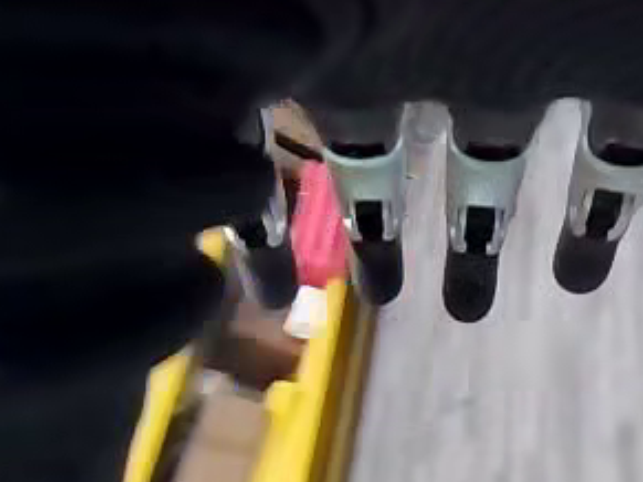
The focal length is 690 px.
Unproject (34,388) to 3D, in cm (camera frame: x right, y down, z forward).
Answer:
(-2.7, 1.4, 6.8)

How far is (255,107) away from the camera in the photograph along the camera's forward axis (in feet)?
0.243

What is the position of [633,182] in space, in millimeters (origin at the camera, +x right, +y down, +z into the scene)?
(57, -11, 128)

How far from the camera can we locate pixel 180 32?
63 mm

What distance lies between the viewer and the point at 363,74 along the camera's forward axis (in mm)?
90

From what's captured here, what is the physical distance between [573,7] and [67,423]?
70mm

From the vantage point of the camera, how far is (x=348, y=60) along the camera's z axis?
0.278 feet

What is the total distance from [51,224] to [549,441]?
3.679 feet

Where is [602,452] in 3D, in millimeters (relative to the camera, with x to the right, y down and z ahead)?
(415, 307, 956)

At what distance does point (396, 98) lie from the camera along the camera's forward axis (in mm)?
96

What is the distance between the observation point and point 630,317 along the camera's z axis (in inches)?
40.32

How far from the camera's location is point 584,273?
163mm

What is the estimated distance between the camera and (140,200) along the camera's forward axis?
67 millimetres

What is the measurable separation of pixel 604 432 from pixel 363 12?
3.387 ft

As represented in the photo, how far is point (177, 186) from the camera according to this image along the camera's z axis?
6.9cm

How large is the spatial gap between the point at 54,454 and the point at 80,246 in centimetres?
2.5
